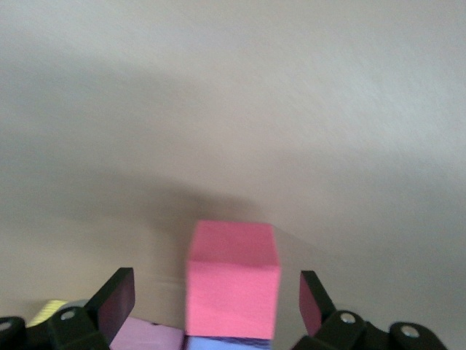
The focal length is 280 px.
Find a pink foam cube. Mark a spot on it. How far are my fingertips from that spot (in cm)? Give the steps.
Where the fingertips would meet: pixel (217, 284), depth ≈ 16.4 cm
Pink foam cube: pixel (233, 289), depth ≈ 16.7 cm
Ahead = object depth - fingertip depth = 16.7 - 16.4 = 0.3 cm
Right of the fingertips ≈ 0.9 cm
Down from the fingertips ≈ 0.3 cm
Straight-line distance = √(ahead² + right² + down²) = √(0.3² + 0.9² + 0.3²) = 1.0 cm
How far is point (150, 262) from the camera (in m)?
0.24
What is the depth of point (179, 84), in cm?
20.2
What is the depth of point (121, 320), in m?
0.14
